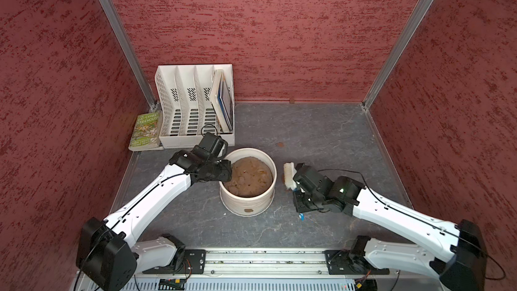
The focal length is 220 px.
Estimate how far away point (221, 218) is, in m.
0.850
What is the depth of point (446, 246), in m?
0.413
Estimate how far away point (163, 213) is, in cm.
85.7
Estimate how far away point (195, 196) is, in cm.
90.9
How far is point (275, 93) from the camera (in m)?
1.238
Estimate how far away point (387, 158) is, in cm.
108.0
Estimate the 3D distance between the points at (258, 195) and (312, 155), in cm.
41.0
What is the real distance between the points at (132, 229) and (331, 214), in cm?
70.9
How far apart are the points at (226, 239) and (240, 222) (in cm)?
7.5
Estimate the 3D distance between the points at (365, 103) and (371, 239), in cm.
80.4
